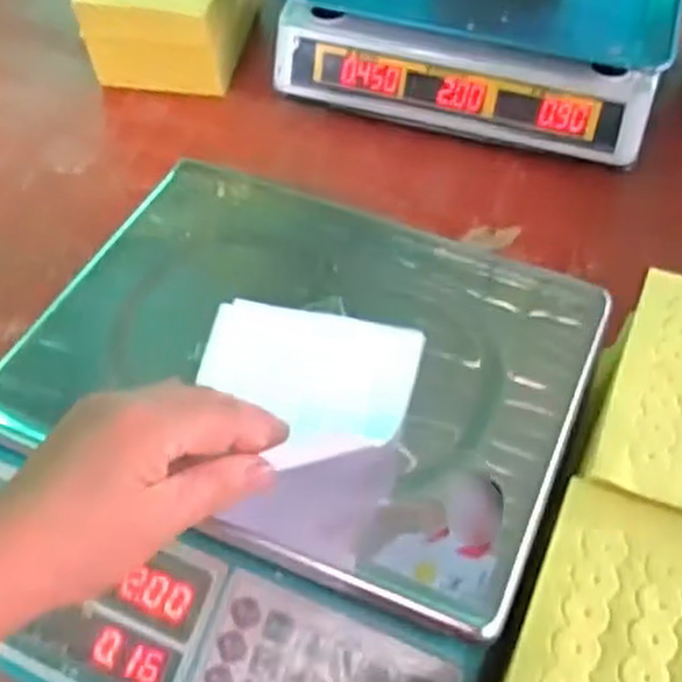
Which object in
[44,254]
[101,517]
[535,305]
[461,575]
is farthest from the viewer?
[44,254]

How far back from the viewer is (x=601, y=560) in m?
0.413

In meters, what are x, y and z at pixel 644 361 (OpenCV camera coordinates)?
(0.169, 0.011, 0.479)

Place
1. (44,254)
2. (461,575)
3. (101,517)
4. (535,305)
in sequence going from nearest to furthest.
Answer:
(101,517) < (461,575) < (535,305) < (44,254)

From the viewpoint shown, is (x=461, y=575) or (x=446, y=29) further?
(x=446, y=29)

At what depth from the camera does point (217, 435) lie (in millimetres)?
370

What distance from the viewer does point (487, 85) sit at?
0.702 meters

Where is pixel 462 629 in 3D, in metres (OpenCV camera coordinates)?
(0.055, 0.130, 0.393)

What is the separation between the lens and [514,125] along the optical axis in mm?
711

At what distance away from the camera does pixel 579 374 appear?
47.6 centimetres

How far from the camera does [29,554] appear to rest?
0.324 meters

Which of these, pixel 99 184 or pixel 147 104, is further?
pixel 147 104

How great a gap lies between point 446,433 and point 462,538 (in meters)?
0.063

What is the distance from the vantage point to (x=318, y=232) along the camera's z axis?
1.781 feet

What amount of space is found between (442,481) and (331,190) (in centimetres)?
33.5

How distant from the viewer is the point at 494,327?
0.503m

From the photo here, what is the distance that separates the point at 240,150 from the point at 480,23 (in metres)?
0.224

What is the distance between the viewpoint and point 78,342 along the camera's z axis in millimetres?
490

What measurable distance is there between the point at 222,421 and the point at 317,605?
107 mm

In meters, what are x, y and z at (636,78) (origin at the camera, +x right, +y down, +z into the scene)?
(0.231, -0.205, 0.672)

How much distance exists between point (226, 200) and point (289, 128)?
226 millimetres

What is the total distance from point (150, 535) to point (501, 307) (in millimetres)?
255

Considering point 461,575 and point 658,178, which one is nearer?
point 461,575
